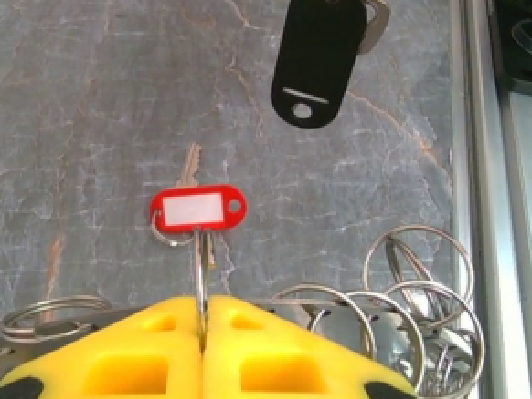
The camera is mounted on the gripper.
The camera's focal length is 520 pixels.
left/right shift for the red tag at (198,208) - left 0.002 m
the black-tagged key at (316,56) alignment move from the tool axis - right 0.033 m and up 0.028 m
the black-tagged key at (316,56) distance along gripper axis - 0.073 m
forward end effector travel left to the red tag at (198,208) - 0.144 m
